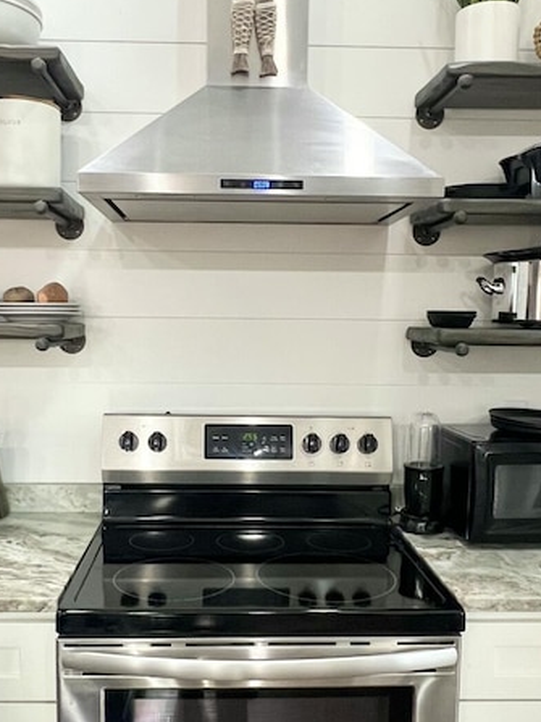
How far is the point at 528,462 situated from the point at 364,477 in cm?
41

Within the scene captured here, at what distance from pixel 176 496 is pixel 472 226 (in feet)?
3.63

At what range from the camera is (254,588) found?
1.60 m

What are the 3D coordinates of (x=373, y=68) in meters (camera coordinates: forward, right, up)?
(2.16, 0.28, 0.80)

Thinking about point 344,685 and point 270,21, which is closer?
point 344,685

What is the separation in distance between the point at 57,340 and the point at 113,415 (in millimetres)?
243

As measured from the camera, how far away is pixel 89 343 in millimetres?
2149

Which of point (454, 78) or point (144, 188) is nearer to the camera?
point (144, 188)

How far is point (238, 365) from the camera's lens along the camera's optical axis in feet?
7.14

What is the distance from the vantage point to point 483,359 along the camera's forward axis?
7.29 feet

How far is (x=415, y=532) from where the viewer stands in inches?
76.9

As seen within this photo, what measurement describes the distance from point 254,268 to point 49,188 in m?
0.61

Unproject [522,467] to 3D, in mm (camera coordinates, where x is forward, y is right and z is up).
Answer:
(1873, 615, -264)

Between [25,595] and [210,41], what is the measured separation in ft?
4.43

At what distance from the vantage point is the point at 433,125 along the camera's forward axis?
85.5 inches

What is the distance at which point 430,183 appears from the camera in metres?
1.65

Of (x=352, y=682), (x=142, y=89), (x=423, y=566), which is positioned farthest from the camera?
(x=142, y=89)

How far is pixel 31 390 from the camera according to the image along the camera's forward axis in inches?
84.1

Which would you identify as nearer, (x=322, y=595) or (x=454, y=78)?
(x=322, y=595)

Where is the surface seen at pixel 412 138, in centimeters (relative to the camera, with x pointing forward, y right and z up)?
(218, 39, 62)

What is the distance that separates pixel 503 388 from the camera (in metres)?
2.23

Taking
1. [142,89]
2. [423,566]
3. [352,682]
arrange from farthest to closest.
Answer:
[142,89], [423,566], [352,682]

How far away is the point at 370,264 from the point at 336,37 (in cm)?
62
